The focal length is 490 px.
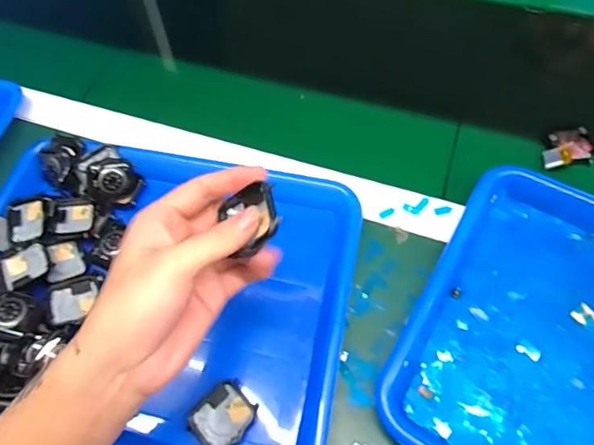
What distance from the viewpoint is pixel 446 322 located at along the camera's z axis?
402mm

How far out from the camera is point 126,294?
25.6 centimetres

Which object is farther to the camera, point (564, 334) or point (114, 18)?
point (114, 18)

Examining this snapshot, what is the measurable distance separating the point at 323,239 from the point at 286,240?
0.032m

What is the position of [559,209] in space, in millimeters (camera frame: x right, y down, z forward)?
(220, -14, 434)

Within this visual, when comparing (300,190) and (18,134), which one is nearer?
(300,190)

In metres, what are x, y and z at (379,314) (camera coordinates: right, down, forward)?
(0.065, 0.072, 0.414)

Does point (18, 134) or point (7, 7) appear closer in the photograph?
point (18, 134)

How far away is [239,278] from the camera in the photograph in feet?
1.045

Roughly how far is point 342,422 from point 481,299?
5.69 inches

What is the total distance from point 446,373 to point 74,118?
19.51 inches

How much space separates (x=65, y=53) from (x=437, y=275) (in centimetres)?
72.1

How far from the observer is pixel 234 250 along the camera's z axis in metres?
0.279

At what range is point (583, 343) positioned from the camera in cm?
39.2

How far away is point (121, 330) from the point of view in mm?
256

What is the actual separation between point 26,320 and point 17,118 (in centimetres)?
25.2

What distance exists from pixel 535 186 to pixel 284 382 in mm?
267

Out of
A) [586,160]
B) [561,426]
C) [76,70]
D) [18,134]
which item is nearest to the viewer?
[561,426]

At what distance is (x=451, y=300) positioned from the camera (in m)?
0.409

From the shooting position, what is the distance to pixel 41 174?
1.528 ft

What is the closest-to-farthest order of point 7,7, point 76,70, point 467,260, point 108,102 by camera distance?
point 467,260
point 7,7
point 76,70
point 108,102

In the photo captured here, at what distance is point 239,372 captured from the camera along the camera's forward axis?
0.428m

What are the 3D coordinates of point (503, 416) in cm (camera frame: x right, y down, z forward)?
(14.2, 13.3, 37.2)
